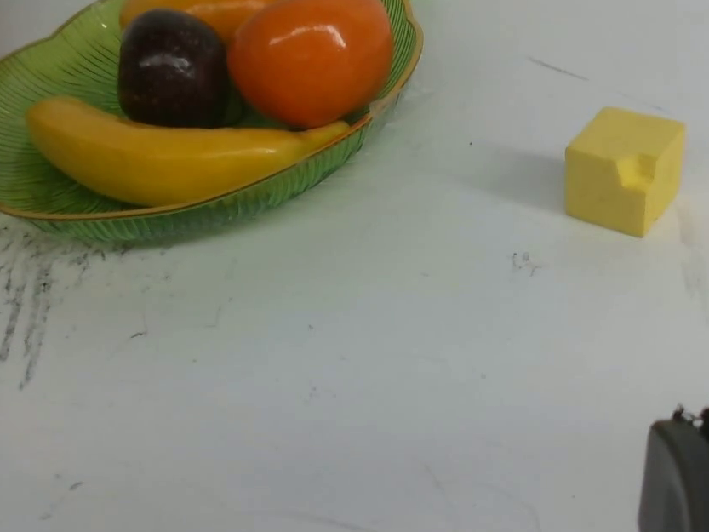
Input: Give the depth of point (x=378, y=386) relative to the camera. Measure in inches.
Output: approximately 11.0 in
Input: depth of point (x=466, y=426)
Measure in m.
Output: approximately 0.259 m
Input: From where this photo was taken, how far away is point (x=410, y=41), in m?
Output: approximately 0.386 m
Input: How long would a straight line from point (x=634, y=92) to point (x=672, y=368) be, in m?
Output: approximately 0.175 m
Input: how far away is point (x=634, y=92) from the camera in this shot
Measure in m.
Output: approximately 0.380 m
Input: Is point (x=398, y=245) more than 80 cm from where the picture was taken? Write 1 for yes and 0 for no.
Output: 0
